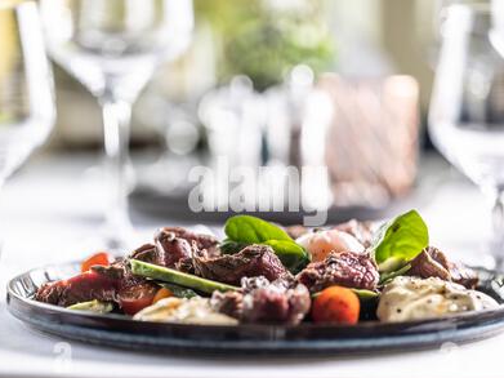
Q: Please work out how wide the orange cherry tomato half located at (337, 306) is.
A: about 0.9 in
